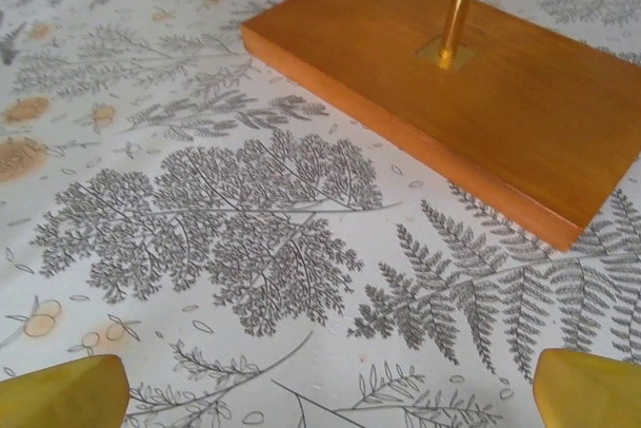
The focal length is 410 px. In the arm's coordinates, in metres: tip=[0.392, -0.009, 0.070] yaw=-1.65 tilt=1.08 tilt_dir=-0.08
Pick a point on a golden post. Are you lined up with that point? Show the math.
Golden post: at (460, 12)
Going straight down, the gripper lands at: (332, 422)
Gap right in the picture ≈ 0.068 m
Gap up in the picture ≈ 0.175 m
Picture right, in the arm's axes = (cos(yaw), sin(yaw)) = (cos(-1.65), sin(-1.65)) = (-0.079, -0.997)
Picture up, in the arm's axes = (-sin(yaw), cos(yaw)) = (0.997, -0.079)
Move = gap right * picture right + gap up * picture up = 0.068 * (-0.079, -0.997) + 0.175 * (0.997, -0.079) = (0.169, -0.082) m
Goal = tip + move = (0.392, -0.009) + (0.169, -0.082) = (0.561, -0.091) m
Length of the move = sqrt(0.169^2 + (-0.082)^2) = 0.188 m
Lined up (within 0.02 m)? 0.188 >= 0.02, so no
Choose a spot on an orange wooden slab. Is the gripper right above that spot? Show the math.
Orange wooden slab: at (492, 81)
Going straight down, the gripper lands at: (332, 422)
Gap right in the picture ≈ 0.086 m
Gap up in the picture ≈ 0.154 m
Picture right, in the arm's axes = (cos(yaw), sin(yaw)) = (cos(-1.65), sin(-1.65)) = (-0.079, -0.997)
Picture up, in the arm's axes = (-sin(yaw), cos(yaw)) = (0.997, -0.079)
Move = gap right * picture right + gap up * picture up = 0.086 * (-0.079, -0.997) + 0.154 * (0.997, -0.079) = (0.147, -0.098) m
Goal = tip + move = (0.392, -0.009) + (0.147, -0.098) = (0.539, -0.107) m
Length of the move = sqrt(0.147^2 + (-0.098)^2) = 0.177 m
Lined up (within 0.02 m)? 0.177 >= 0.02, so no
